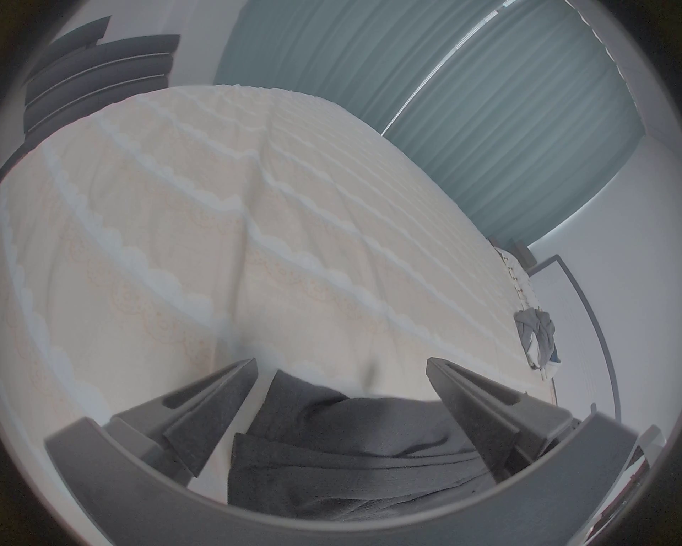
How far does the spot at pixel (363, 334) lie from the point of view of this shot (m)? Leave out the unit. 0.139
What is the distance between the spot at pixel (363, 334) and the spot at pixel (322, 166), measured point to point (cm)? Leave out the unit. 23.5
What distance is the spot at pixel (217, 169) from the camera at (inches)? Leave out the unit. 5.3
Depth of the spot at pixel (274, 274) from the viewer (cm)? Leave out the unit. 12.2
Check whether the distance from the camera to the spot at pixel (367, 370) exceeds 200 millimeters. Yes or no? No
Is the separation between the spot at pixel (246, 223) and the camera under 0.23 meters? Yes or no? Yes
